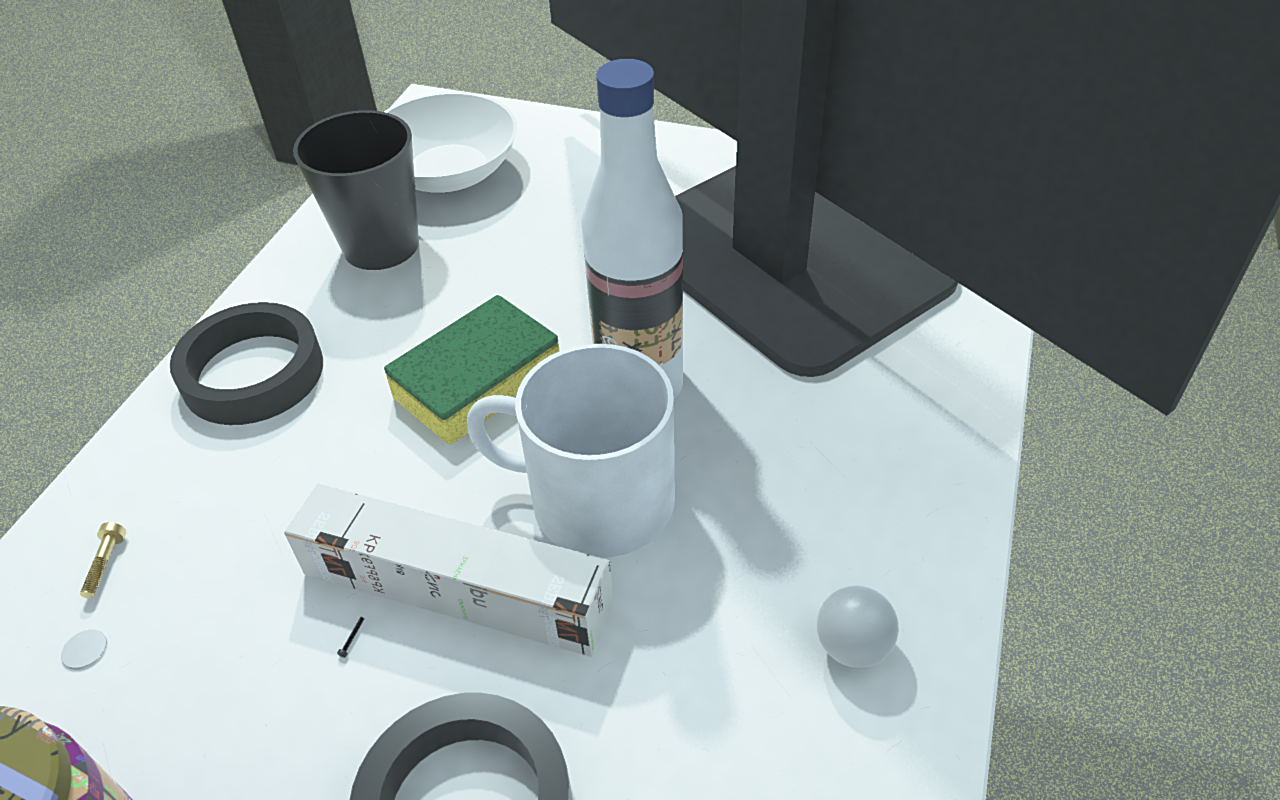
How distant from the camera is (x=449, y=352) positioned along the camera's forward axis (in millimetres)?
688

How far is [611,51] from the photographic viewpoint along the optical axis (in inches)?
33.12

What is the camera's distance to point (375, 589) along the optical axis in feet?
1.935

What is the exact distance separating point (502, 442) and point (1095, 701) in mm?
911

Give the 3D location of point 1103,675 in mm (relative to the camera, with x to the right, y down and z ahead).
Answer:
(566, 336, 1255)

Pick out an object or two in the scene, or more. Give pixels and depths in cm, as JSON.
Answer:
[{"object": "box", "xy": [454, 568], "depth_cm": 55.4}, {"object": "bowl", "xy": [456, 138], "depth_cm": 90.7}]

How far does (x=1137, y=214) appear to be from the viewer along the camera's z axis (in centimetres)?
52.0

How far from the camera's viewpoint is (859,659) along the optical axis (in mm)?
531

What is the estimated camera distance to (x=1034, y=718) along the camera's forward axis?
1.221 meters

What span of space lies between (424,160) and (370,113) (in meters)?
0.117

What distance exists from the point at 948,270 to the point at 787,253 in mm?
128

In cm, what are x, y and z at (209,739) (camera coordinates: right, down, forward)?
(-22.6, 17.8, 53.9)

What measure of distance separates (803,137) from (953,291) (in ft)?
0.570

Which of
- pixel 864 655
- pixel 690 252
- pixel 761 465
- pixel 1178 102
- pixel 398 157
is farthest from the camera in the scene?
pixel 690 252

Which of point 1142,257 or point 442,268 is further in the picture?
point 442,268

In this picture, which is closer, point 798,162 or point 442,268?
point 798,162

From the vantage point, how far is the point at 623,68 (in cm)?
54.2

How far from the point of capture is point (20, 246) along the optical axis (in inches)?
75.38
